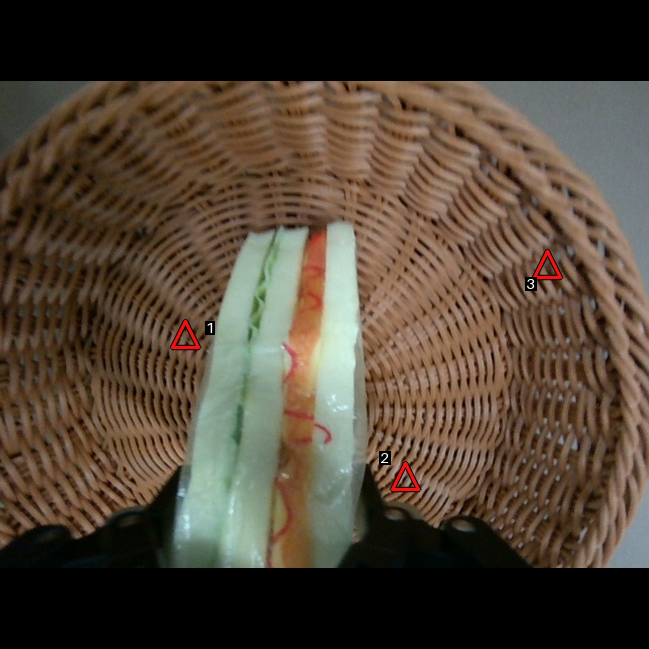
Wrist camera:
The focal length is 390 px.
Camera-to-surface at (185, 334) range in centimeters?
20.2
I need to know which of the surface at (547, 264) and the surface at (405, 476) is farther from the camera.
surface at (405, 476)
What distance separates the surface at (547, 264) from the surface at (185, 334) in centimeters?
17.0
